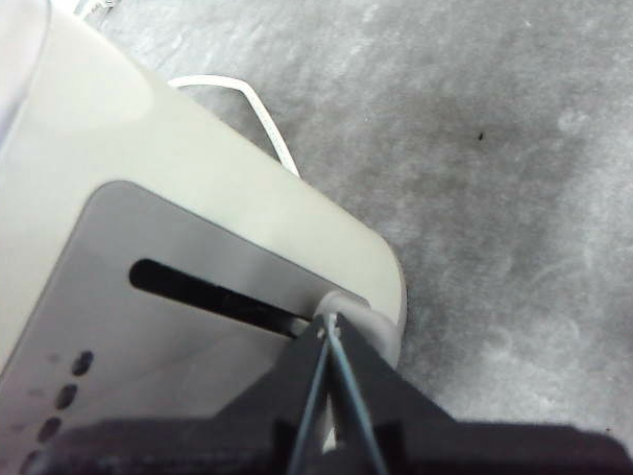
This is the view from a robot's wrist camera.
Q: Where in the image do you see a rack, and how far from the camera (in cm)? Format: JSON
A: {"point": null, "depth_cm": null}
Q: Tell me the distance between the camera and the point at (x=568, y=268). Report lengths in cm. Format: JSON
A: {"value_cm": 18.0}
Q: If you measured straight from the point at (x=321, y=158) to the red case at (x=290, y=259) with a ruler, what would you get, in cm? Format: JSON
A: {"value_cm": null}
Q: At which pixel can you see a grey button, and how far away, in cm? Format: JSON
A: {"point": [358, 314], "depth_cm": 15.0}
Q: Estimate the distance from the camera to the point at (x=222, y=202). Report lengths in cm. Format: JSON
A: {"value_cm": 12.2}
